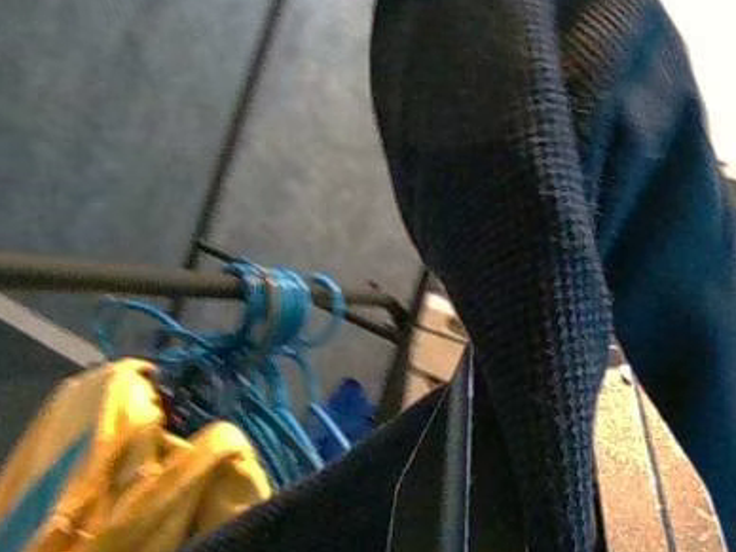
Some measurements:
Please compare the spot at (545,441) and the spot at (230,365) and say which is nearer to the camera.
The spot at (545,441) is nearer the lens.
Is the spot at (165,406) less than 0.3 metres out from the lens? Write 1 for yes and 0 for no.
0
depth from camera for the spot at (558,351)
Maybe 0.064 metres.
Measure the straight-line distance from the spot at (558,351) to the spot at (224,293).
0.452 metres or so.
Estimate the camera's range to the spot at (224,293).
About 0.505 metres.
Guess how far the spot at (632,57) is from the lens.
Somewhere near 0.089 metres.
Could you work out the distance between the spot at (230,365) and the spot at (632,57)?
They're about 0.472 metres apart.
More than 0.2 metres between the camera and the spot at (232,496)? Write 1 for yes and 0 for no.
1
